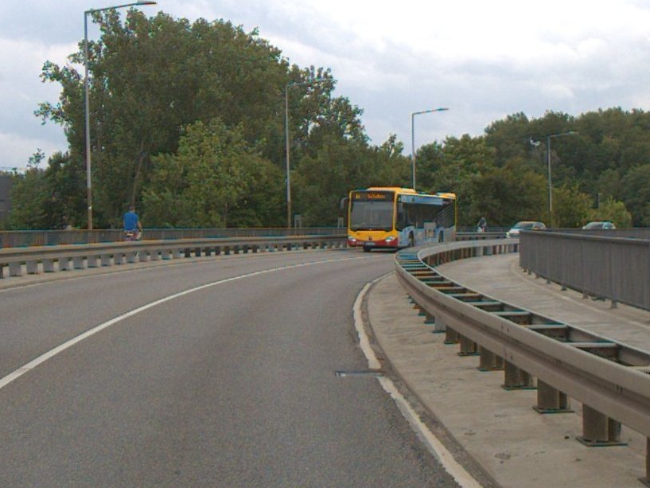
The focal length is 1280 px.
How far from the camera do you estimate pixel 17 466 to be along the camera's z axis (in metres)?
7.75

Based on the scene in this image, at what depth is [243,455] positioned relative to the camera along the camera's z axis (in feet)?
27.4

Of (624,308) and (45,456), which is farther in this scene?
(624,308)

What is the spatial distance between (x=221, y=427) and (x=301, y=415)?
904 millimetres

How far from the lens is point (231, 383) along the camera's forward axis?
1181cm

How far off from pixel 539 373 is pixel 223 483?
4.41m

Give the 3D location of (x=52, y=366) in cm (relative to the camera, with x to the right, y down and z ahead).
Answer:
(-272, 117, 1270)

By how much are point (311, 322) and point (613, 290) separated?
4.55 metres

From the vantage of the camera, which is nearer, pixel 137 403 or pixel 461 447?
pixel 461 447

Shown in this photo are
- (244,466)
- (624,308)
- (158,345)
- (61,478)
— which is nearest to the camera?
(61,478)

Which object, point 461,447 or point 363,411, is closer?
point 461,447

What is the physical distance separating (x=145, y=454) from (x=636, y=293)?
11.5 metres

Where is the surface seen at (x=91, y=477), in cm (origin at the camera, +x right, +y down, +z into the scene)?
(-136, 130, 745)

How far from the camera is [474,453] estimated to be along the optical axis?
8385mm

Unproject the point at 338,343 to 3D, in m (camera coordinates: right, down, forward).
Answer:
(0.16, 1.17, 16.00)

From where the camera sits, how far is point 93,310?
2037cm

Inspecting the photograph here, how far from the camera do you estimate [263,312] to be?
20.3 metres

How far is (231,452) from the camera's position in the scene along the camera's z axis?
327 inches

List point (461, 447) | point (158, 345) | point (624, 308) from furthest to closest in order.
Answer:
point (624, 308) → point (158, 345) → point (461, 447)

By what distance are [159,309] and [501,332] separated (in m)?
11.0

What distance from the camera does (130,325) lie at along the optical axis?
57.3 ft

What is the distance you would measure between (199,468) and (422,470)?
1366 mm

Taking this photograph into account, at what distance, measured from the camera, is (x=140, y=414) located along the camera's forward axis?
9808 millimetres
